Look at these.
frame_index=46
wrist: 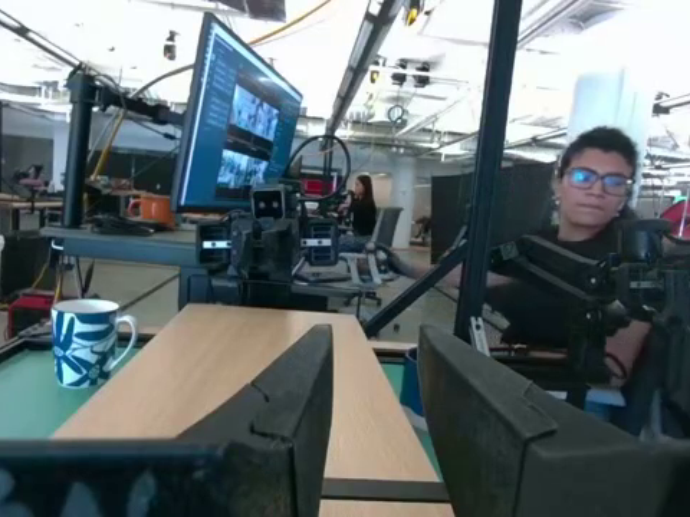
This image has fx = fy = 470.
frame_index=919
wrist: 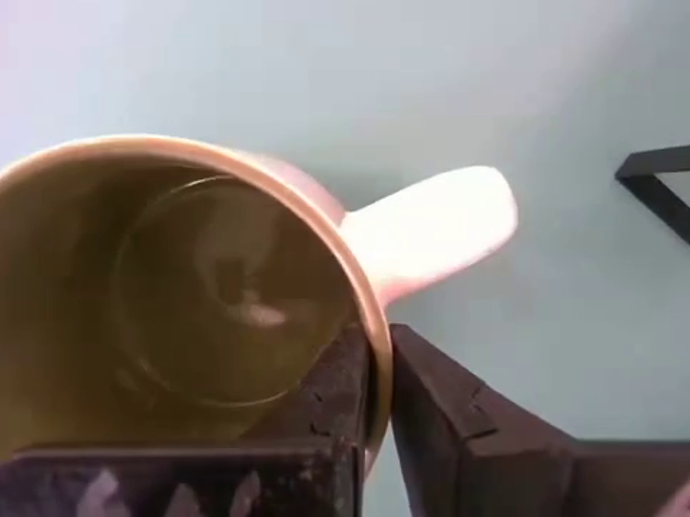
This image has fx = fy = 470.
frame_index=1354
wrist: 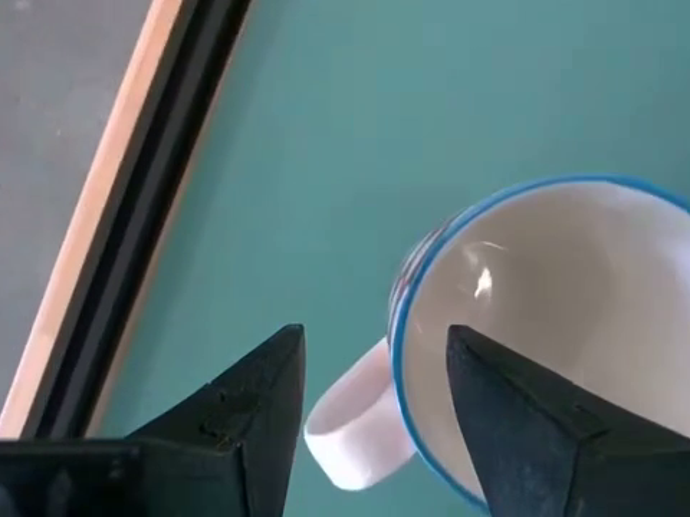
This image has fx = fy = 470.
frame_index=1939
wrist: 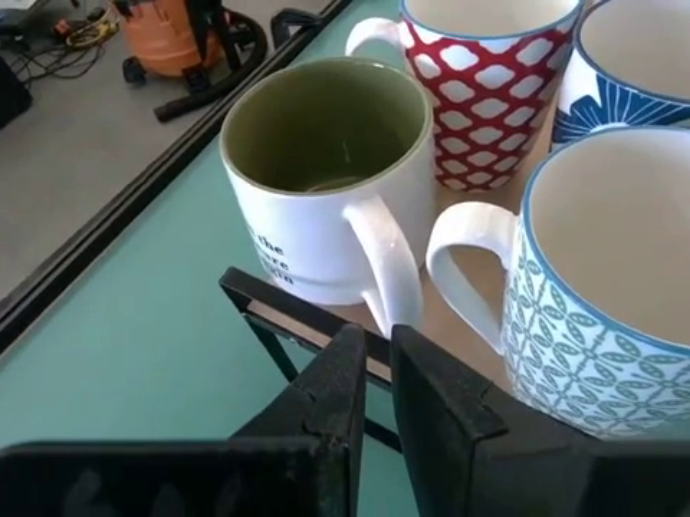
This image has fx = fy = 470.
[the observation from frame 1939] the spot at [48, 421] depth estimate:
39.1 cm.
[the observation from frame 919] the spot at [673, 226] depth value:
19.3 cm.
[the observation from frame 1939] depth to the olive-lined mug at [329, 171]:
26.3 cm.
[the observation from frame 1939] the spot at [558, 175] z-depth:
15.2 cm.
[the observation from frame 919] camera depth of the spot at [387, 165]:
18.1 cm.
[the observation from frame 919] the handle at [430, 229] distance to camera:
11.7 cm.
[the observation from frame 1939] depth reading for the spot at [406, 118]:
22.0 cm.
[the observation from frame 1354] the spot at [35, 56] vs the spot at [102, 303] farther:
The spot at [35, 56].
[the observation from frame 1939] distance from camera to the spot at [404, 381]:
8.6 cm.
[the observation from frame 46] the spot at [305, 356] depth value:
8.5 cm.
